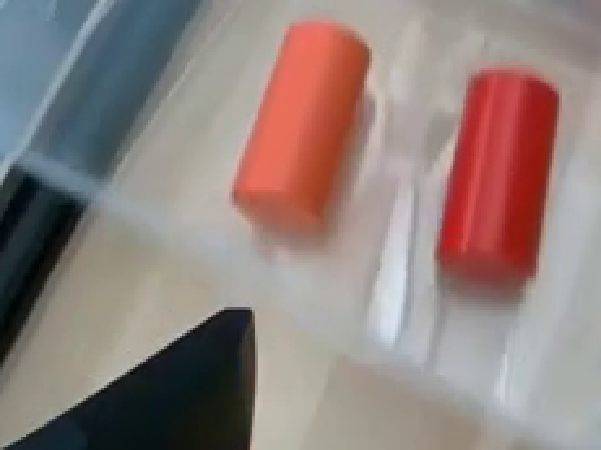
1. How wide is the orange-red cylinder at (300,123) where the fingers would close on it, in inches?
1.2in
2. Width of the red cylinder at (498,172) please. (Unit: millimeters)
29mm
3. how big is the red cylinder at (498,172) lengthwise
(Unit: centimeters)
6.6cm
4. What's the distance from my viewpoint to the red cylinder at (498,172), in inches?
9.6in
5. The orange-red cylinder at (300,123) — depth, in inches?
9.9in
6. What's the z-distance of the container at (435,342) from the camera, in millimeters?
257mm
